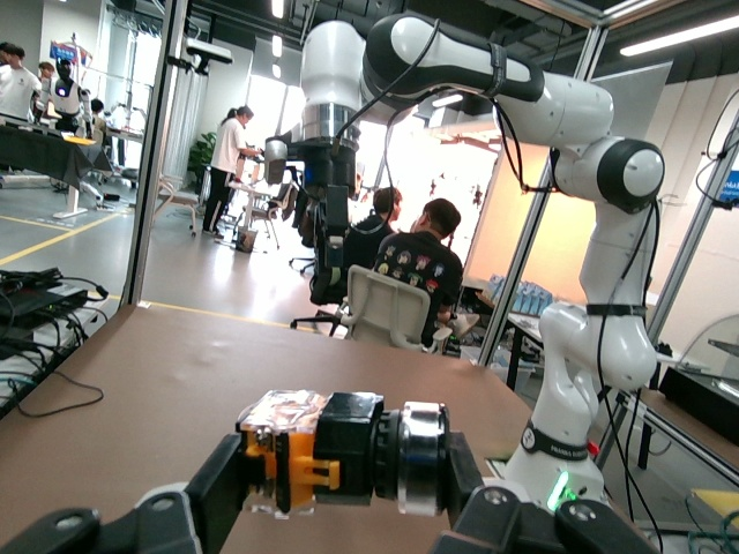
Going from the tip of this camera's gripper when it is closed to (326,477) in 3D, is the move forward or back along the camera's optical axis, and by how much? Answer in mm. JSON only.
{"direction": "back", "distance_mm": 29}

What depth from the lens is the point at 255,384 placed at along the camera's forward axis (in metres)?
1.066

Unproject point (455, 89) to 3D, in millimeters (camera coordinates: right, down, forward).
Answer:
(115, -270, 625)

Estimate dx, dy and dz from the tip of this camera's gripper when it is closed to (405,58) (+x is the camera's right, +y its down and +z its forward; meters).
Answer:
(0.051, -0.341, 0.391)

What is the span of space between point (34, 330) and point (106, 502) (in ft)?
1.833

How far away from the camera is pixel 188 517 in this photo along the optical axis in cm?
10.6

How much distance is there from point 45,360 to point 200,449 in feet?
1.415

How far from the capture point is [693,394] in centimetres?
143.5

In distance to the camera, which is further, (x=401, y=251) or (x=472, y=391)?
(x=401, y=251)

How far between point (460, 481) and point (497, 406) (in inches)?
49.99

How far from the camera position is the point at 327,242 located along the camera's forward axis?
0.668m

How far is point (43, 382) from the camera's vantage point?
853mm

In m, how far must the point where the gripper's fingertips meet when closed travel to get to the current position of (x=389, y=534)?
0.657

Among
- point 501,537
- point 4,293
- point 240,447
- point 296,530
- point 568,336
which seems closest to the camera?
point 501,537

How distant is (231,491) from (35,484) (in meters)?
0.702

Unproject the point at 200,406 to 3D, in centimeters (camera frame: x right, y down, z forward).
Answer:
(-35.7, 25.8, 92.0)

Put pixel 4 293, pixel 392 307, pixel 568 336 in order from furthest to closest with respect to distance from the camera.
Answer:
1. pixel 392 307
2. pixel 4 293
3. pixel 568 336

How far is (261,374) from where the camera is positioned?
111.7 centimetres

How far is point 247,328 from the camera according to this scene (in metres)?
1.379

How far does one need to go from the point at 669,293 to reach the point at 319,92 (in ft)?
4.075

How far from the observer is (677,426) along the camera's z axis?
4.282ft

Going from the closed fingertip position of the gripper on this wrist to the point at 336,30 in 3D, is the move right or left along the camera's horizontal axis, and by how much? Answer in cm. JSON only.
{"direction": "left", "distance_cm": 4.2}

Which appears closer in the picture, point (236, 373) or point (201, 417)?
point (201, 417)

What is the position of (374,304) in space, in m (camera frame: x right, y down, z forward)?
(0.008, 0.112, 2.278)

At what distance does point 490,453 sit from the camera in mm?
1045

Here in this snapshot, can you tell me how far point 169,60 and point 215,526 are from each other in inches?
50.00
